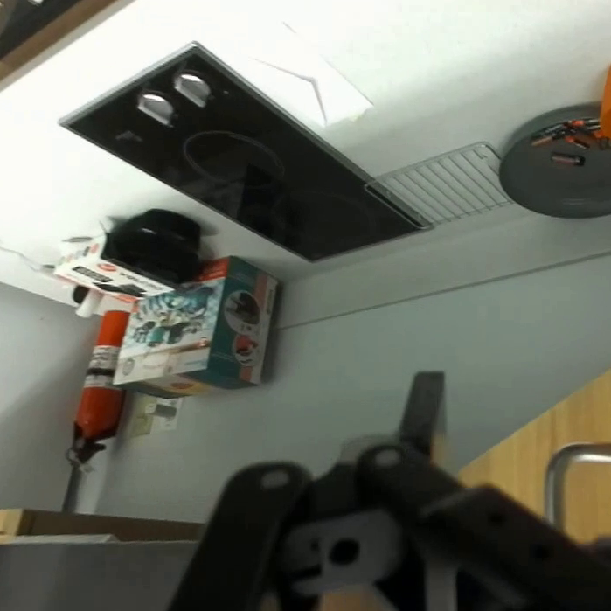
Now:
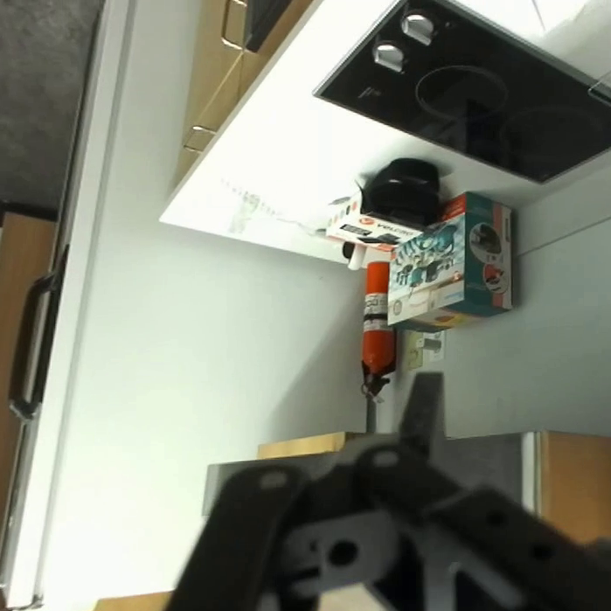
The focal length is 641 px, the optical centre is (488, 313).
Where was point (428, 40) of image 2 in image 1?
[202, 102]
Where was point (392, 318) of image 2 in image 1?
[119, 378]
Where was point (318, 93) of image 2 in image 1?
[66, 122]
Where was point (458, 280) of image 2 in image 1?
[204, 346]
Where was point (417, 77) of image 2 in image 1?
[186, 134]
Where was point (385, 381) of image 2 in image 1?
[99, 447]
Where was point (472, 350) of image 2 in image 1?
[211, 421]
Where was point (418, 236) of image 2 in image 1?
[167, 292]
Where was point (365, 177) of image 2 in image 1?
[113, 220]
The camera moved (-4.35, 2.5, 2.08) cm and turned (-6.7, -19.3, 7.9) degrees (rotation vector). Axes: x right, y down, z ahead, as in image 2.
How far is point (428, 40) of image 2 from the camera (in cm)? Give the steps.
Same point in image 1: (202, 102)
Lens distortion: small
Without the rotation = (202, 102) rotated by (6.7, 19.3, -7.9) degrees = (399, 65)
Shift in x = 399 - 428 = -29 px
Pixels from centre = 399 - 488 = -89 px
Depth = (focal length × move right - pixels from centre × move ahead) / shift = (641 × (-4.35) - (-89) × 2.08) / (-29) = (-2788.35 - (-185.12)) / (-29) = -2603.23 / (-29) = 89.8 cm
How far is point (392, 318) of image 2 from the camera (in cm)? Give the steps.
Same point in image 1: (119, 378)
Lens distortion: small
Without the rotation = (119, 378) rotated by (6.7, 19.3, -7.9) degrees = (375, 329)
Shift in x = 375 - 392 = -17 px
Pixels from centre = 375 - 488 = -113 px
Depth = (focal length × move right - pixels from centre × move ahead) / shift = (641 × (-4.35) - (-113) × 2.08) / (-17) = (-2788.35 - (-235.04)) / (-17) = -2553.31 / (-17) = 150.2 cm
